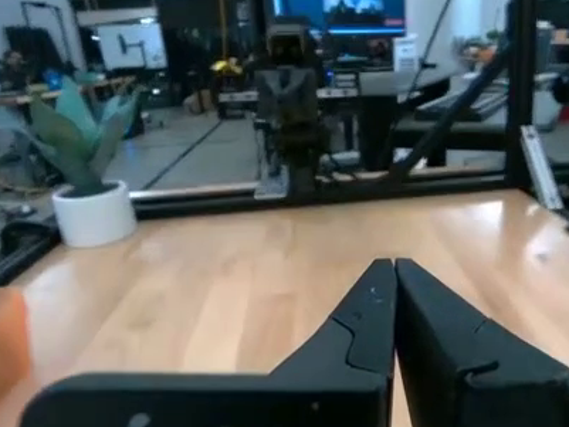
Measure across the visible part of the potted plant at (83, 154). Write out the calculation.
Real size: about 22.5 cm
Edge pixels: (80, 246), (85, 100)
Size in pixels = sqrt((85 - 80)^2 + (246 - 100)^2) = 146 px
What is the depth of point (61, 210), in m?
0.645
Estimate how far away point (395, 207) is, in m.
0.738
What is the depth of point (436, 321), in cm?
7.4
